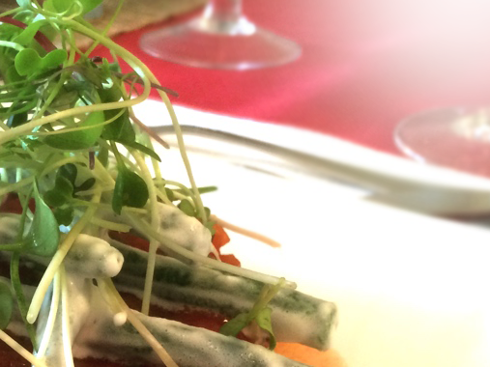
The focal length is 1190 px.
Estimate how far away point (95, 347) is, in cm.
33.9
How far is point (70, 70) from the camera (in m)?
0.344
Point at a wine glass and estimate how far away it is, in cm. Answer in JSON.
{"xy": [223, 15], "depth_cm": 55.2}
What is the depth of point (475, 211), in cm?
43.2
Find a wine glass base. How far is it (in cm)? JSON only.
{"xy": [219, 47], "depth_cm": 53.0}
